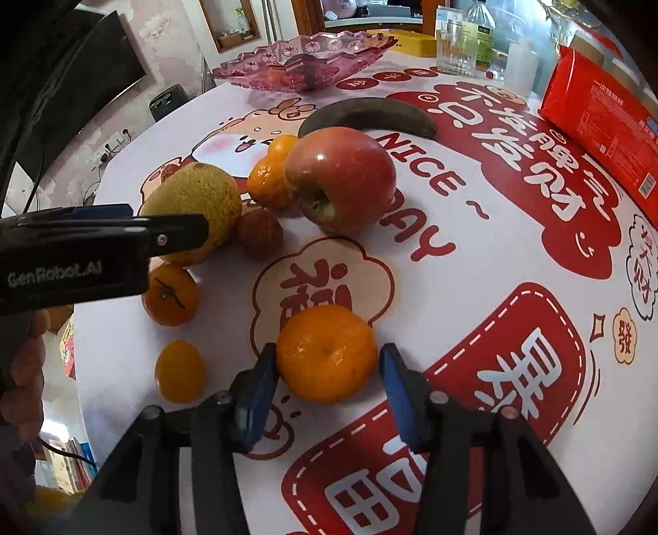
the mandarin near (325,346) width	4 centimetres
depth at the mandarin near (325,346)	10 centimetres
